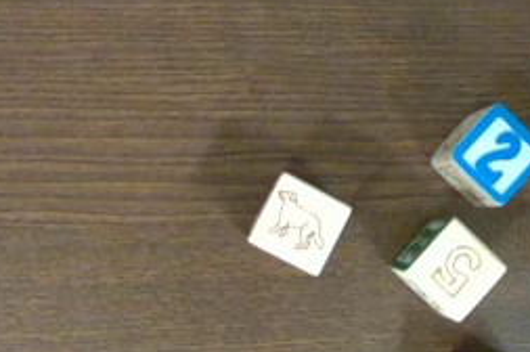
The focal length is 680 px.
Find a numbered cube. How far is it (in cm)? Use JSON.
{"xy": [447, 265], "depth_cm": 26.8}
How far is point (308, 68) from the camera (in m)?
0.288
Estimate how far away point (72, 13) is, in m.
0.275
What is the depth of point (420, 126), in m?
0.295
